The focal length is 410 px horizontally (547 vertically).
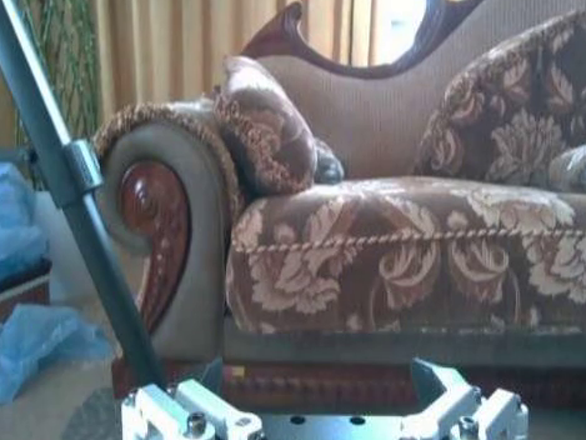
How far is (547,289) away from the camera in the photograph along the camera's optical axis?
0.881m

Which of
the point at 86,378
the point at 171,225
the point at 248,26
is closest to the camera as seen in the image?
the point at 171,225

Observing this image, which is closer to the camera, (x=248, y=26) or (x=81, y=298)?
(x=81, y=298)

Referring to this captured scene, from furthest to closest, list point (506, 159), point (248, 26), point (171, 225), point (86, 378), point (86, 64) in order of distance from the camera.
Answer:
point (248, 26) > point (86, 64) > point (506, 159) > point (86, 378) > point (171, 225)

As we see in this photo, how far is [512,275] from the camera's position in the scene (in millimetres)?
882

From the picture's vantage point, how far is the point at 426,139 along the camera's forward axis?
4.908ft

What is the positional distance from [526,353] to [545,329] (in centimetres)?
12.2

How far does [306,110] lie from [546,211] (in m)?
0.974

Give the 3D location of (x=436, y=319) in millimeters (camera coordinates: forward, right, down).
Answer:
(892, 319, 165)

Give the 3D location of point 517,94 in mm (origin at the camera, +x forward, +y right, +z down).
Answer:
(1458, 810, -339)

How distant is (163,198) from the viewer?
3.026 feet

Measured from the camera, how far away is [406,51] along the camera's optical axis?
1771 mm

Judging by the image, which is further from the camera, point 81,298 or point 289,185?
point 81,298

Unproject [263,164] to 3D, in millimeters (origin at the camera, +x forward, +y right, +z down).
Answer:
(977, -72, -99)

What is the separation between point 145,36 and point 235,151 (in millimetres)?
1510

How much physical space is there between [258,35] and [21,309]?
3.824 feet

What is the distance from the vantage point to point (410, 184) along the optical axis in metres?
1.158

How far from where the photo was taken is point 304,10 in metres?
2.254

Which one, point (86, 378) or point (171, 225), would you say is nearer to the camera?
point (171, 225)

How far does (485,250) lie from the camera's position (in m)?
0.884

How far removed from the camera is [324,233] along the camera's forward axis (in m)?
0.895

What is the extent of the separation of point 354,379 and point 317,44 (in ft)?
5.337

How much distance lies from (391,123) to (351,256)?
91.1 centimetres
